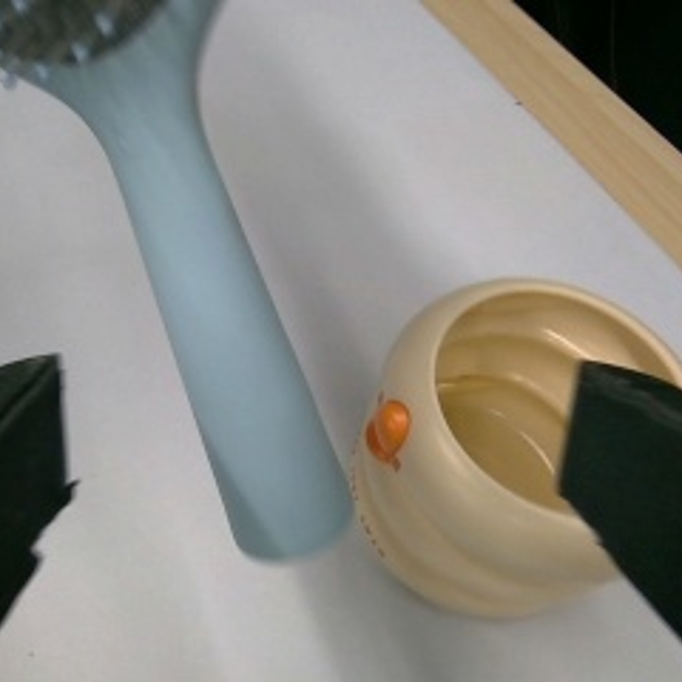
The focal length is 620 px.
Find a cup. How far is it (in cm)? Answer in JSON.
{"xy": [481, 538], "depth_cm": 17.9}
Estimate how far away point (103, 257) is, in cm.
34.0
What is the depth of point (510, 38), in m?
0.480
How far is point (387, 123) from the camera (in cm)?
40.1
